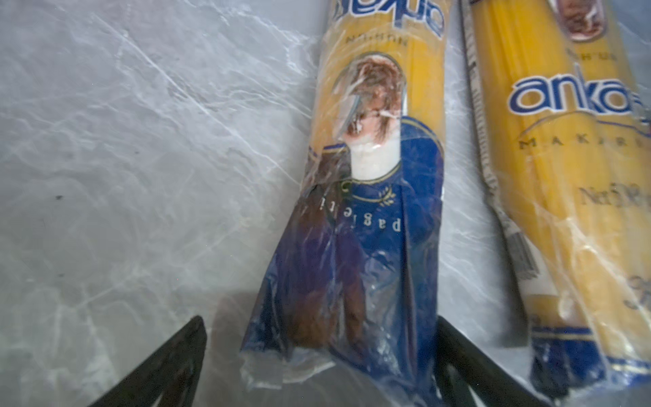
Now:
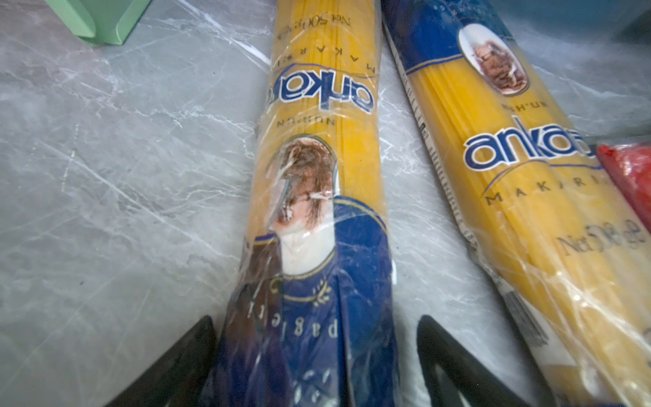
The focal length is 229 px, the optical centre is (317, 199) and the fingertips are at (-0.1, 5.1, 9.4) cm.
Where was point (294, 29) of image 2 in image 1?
out of view
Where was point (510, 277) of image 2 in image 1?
[520, 219]
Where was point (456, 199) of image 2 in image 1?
[488, 143]
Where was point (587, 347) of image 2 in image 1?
[573, 282]
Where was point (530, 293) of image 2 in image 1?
[535, 235]
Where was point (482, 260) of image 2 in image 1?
[497, 203]
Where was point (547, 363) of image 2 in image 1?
[530, 293]
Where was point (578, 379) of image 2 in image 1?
[555, 306]
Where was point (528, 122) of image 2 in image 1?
[589, 74]
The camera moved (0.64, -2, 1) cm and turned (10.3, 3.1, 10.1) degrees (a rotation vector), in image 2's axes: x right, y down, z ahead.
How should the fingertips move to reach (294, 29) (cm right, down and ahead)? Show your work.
Match in image 1: out of view, so can't triangulate
Estimated depth: about 13.1 cm
Right of the camera: about -1.3 cm
Down from the camera: about -9.1 cm
Offset = (right, down, depth) - fingertips = (-1.3, -9.1, 13.1) - (-0.1, 5.1, 9.4) = (-1.2, -14.2, 3.7) cm
Between the fingers? no
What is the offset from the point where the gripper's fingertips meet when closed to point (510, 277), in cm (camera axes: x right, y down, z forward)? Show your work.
Match in image 1: (520, 219)
Lens distortion: small
Without the rotation = (520, 219) rotated by (-10.3, -3.1, -10.1) degrees = (506, 225)
Parallax in y = 225 - 277 = -52 px
Pixels from centre = 225 - 199 = 26 px
Depth = (focal length * move down - pixels from centre * move ahead) / parallax = (229 * (-2) - 26 * 1) / (-52) = (-458 - 26) / (-52) = -484 / (-52) = 9.3 cm
Right of the camera: about 7.9 cm
Down from the camera: about 3.0 cm
Offset = (right, down, depth) - fingertips = (7.9, 3.0, 9.3) - (-0.1, 5.1, 9.4) = (8.0, -2.1, -0.1) cm
Between the fingers? no
